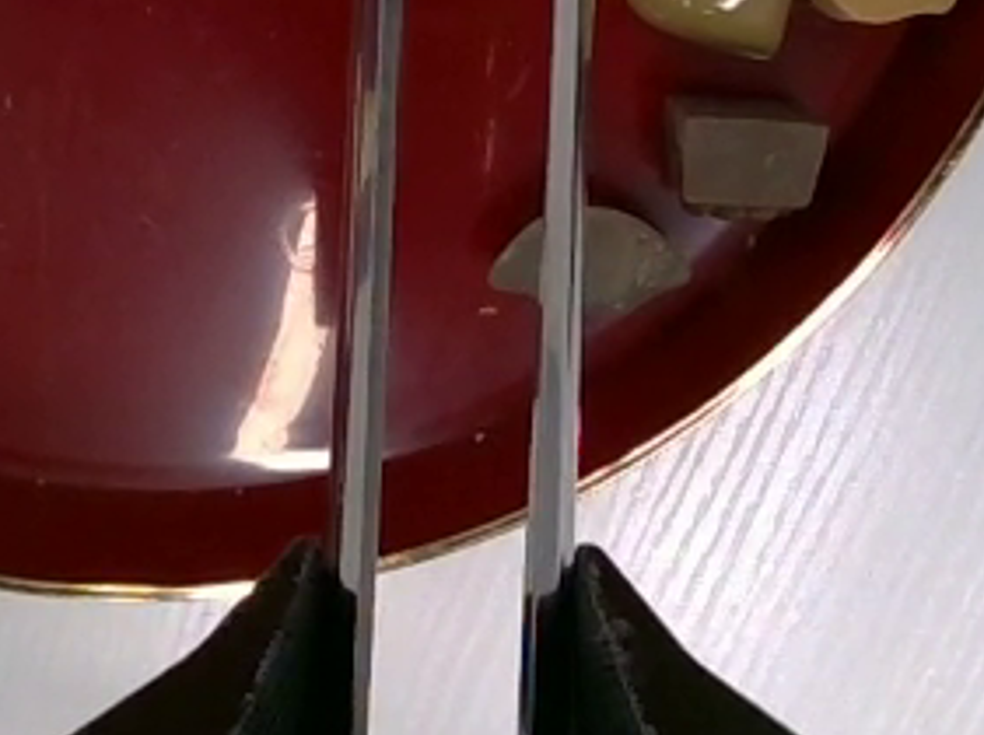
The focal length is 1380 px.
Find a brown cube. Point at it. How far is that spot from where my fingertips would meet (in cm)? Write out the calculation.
Where the fingertips would meet: pixel (445, 563), depth ≈ 14.9 cm
Brown cube: pixel (747, 155), depth ≈ 21.5 cm
Forward = object depth − fingertip depth = 21.5 − 14.9 = 6.6 cm
Right of the fingertips ≈ 4.6 cm
Down from the fingertips ≈ -5.6 cm
Straight-line distance = √(forward² + right² + down²) = √(6.6² + 4.6² + (-5.6)²) = 9.8 cm
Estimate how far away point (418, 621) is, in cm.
26.4
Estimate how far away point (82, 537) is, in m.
0.24
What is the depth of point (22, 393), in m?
0.24
